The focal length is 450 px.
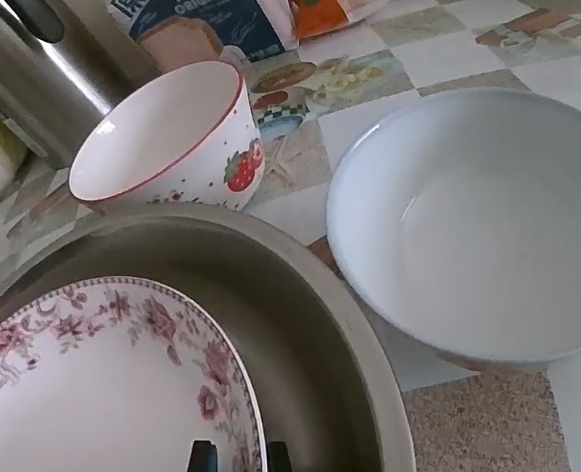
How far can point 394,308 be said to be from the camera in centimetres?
13.0

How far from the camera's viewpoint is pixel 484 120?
16.5cm

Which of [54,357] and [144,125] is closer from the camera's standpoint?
[54,357]

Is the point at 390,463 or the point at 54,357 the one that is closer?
the point at 390,463

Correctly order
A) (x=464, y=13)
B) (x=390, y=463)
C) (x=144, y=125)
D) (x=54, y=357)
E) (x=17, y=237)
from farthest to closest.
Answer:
(x=17, y=237) → (x=464, y=13) → (x=144, y=125) → (x=54, y=357) → (x=390, y=463)

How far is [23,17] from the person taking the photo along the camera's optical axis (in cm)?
27.7

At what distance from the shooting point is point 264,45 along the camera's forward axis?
1.184 ft

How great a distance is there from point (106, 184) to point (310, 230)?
0.123m

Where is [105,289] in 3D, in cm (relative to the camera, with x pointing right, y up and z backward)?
(-7.4, -2.0, -16.6)

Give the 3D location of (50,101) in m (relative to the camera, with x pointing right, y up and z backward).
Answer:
(-0.217, 0.139, -0.366)

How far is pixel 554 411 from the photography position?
0.129m

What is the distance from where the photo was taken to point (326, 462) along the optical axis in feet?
0.356

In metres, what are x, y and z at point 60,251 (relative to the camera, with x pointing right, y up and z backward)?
(-0.104, -0.004, -0.185)

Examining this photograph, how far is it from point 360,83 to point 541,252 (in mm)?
188

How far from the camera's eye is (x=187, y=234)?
16.6 cm

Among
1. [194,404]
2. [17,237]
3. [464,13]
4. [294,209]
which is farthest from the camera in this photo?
[17,237]

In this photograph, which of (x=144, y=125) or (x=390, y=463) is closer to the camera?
(x=390, y=463)

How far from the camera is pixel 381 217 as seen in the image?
0.163m

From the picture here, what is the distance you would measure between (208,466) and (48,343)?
0.395ft

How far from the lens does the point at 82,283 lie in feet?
0.557

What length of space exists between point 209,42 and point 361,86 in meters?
0.147

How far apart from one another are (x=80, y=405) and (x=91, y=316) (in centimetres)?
3.8

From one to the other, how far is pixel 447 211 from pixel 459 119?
0.039 metres
